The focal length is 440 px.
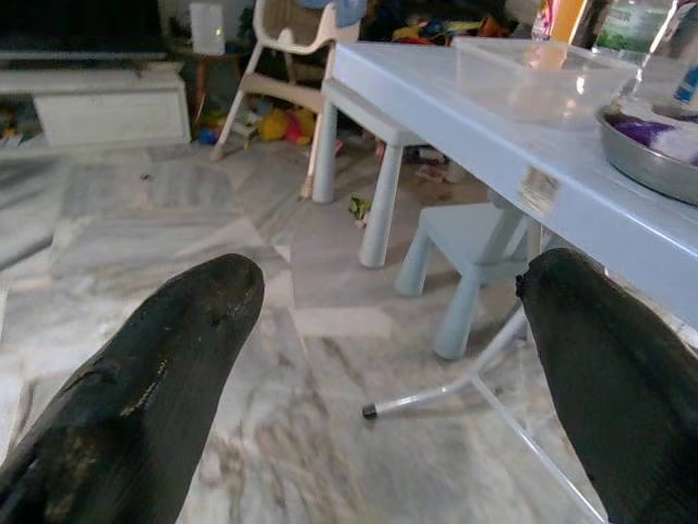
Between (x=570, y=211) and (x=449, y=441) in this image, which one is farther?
(x=449, y=441)

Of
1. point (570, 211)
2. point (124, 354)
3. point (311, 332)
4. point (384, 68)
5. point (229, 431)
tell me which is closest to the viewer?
point (124, 354)

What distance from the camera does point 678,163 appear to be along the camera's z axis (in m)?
0.290

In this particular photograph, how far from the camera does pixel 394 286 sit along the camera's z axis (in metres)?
1.321

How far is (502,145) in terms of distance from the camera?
36.1 centimetres

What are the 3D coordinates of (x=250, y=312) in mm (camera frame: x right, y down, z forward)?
(-21, 12, 95)

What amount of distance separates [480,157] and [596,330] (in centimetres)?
33.4

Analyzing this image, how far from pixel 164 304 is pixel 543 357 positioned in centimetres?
7.4

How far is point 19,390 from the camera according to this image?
3.070 feet

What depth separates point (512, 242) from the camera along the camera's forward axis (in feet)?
3.187

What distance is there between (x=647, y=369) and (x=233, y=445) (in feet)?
3.083

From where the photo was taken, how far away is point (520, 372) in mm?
1096

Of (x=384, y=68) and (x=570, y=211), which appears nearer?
(x=570, y=211)

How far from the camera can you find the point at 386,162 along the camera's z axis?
3.968 feet

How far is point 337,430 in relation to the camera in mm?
934

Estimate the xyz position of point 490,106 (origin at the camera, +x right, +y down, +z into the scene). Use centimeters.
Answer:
(13.3, -14.1, 41.6)

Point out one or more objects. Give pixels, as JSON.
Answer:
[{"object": "clear plastic container", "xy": [545, 80]}]

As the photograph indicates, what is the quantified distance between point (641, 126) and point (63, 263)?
4.619 ft
